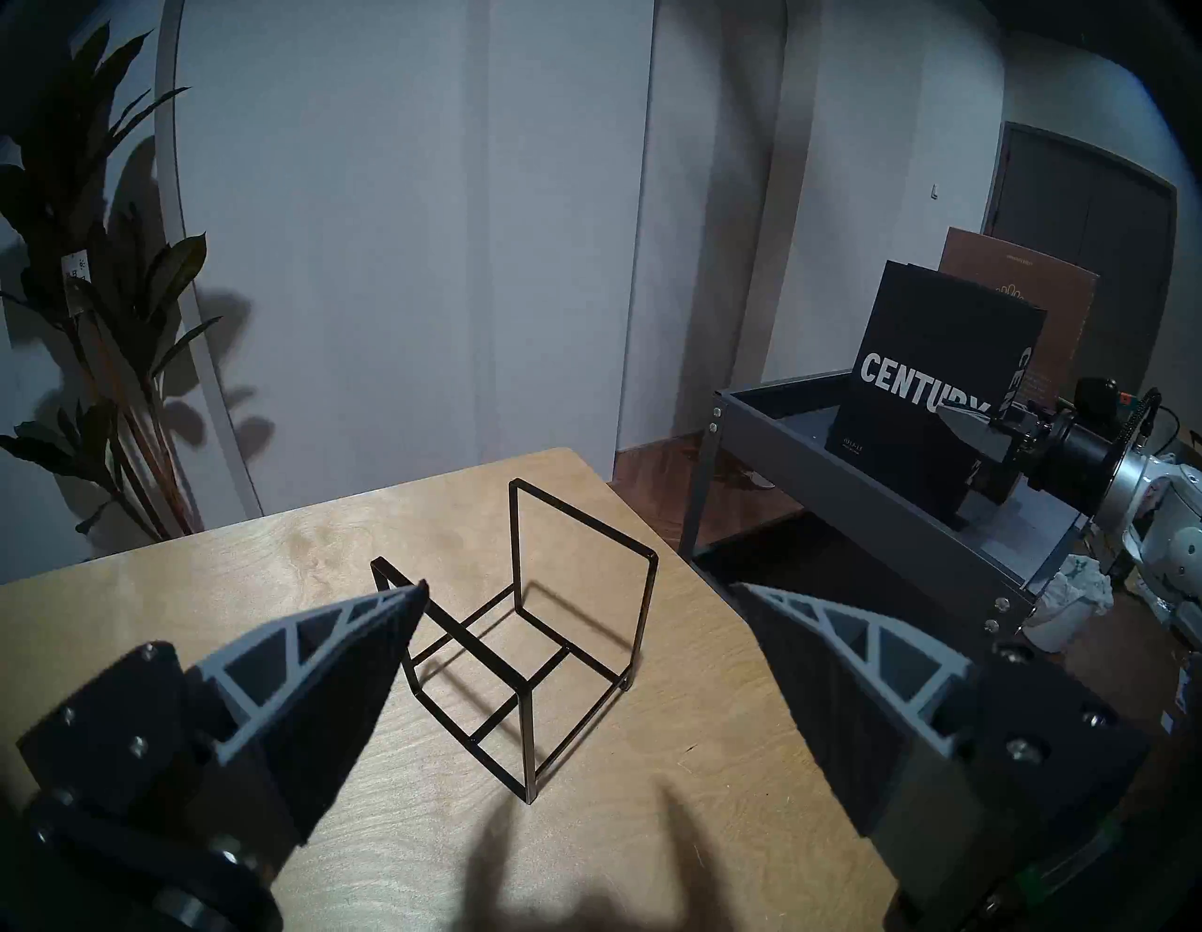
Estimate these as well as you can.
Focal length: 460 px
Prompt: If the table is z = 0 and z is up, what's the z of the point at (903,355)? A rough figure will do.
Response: 214 millimetres

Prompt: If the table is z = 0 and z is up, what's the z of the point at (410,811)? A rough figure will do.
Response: 0 millimetres

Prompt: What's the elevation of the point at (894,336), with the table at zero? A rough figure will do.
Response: 227 millimetres

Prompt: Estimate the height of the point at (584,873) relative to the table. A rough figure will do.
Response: 0 millimetres

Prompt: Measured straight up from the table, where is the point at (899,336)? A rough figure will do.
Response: 229 millimetres

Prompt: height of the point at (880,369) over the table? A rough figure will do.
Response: 192 millimetres

